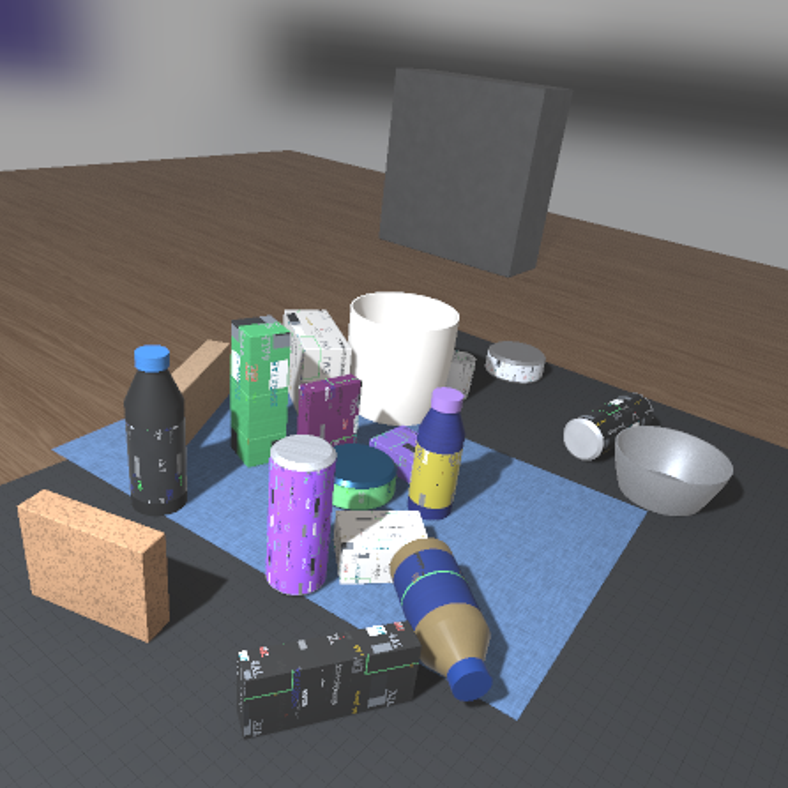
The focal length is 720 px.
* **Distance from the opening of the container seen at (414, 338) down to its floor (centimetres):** 12.7
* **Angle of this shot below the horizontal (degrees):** 26
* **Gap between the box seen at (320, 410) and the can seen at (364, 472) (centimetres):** 0.9
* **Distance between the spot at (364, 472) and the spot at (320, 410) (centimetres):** 8.3
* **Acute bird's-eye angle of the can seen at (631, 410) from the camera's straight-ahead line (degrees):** 41
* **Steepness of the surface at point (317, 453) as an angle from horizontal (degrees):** 2
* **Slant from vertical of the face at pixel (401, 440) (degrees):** 90
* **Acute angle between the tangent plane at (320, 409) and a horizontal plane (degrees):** 90
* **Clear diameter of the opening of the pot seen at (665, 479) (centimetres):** 12.1
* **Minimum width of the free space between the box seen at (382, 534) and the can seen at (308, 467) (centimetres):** 1.2
